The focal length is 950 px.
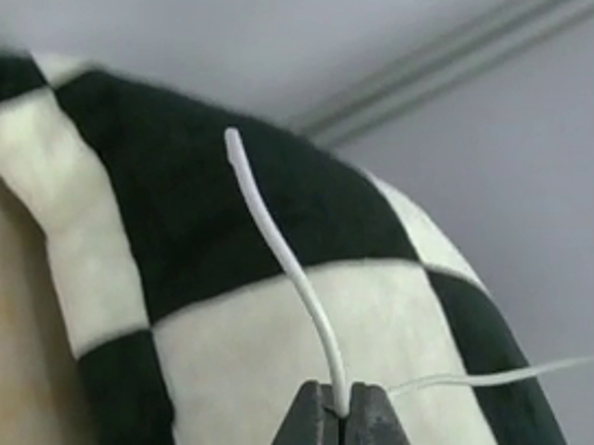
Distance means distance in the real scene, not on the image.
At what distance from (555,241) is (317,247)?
0.319 metres

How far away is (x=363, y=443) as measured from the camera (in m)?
0.111

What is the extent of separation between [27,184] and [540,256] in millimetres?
408

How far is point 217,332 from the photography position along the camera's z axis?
45.2 centimetres

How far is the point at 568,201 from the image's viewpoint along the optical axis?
0.720 m

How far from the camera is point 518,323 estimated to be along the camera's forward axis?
0.733 metres

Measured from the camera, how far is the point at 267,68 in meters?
0.684

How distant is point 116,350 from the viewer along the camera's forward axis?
458mm

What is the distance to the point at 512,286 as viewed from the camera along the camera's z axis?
0.736 m

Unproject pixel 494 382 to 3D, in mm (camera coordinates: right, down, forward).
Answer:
(102, 83, 478)

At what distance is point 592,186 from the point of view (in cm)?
71.3

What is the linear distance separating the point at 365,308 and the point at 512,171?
32.4 centimetres

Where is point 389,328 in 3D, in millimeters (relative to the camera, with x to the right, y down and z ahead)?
(46, 52, 456)

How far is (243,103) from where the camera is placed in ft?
2.389

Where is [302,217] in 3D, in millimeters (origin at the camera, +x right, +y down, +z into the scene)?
(3, -2, 475)
